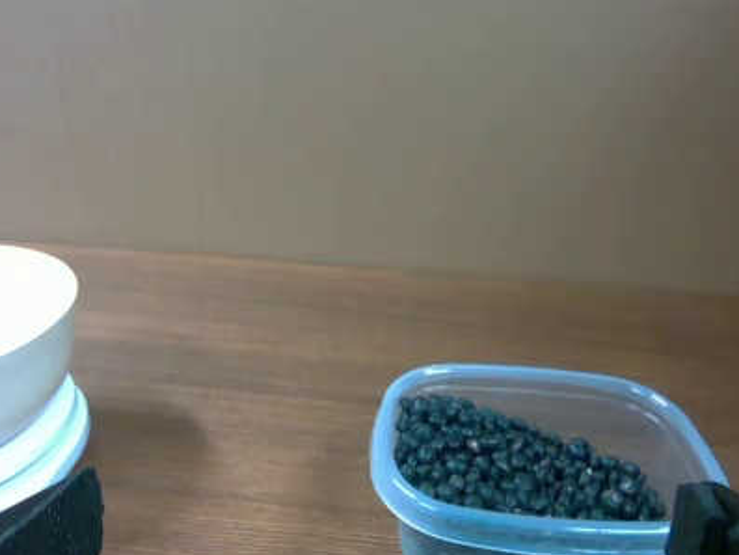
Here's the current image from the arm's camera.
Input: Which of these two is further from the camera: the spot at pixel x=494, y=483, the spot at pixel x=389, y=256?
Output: The spot at pixel x=389, y=256
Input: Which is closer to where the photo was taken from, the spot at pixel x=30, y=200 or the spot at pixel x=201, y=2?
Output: The spot at pixel x=201, y=2
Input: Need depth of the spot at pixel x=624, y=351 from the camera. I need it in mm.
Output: 503 mm
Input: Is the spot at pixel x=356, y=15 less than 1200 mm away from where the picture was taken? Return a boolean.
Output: True
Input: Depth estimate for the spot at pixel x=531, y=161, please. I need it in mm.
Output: 579 mm
